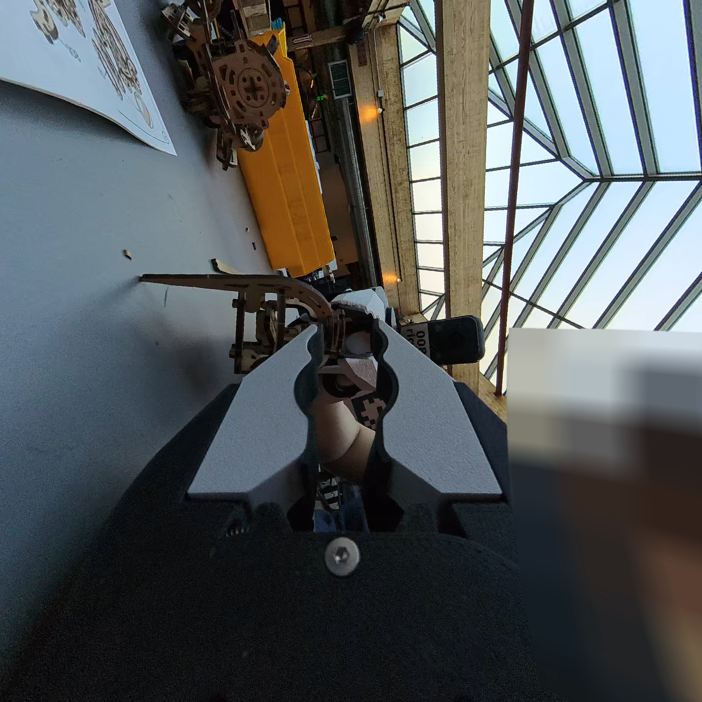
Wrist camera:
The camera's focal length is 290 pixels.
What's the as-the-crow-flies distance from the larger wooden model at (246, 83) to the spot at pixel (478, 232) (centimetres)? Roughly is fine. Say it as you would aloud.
Five hundred six centimetres
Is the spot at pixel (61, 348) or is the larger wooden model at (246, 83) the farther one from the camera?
The larger wooden model at (246, 83)
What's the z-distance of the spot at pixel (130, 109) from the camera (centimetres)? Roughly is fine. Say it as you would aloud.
Thirteen centimetres
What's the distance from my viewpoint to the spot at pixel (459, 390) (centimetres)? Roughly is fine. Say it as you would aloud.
Nine centimetres
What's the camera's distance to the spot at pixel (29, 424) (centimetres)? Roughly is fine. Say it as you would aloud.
Six centimetres
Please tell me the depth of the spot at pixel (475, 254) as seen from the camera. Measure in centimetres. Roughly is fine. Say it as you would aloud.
Four hundred seventy-three centimetres
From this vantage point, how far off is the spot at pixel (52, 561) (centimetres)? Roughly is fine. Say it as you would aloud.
Six centimetres
